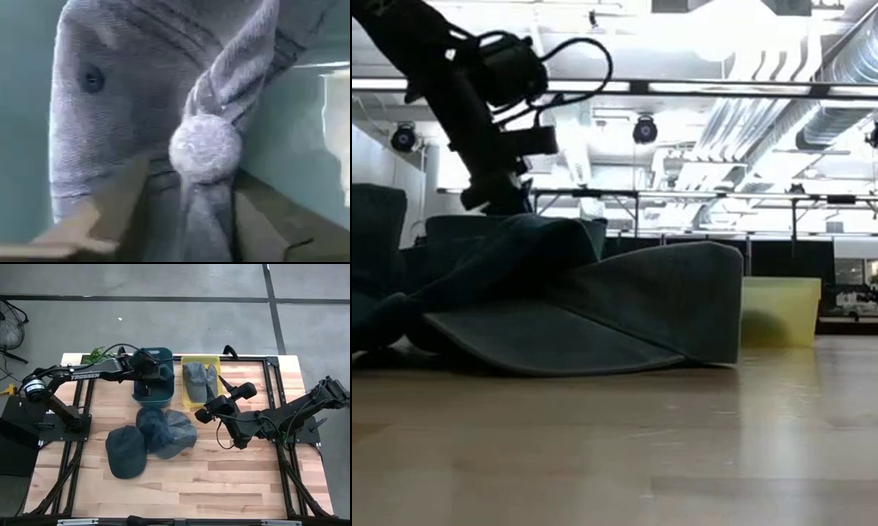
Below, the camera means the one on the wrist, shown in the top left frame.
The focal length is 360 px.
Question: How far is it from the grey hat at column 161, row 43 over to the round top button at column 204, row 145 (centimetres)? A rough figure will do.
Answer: 4

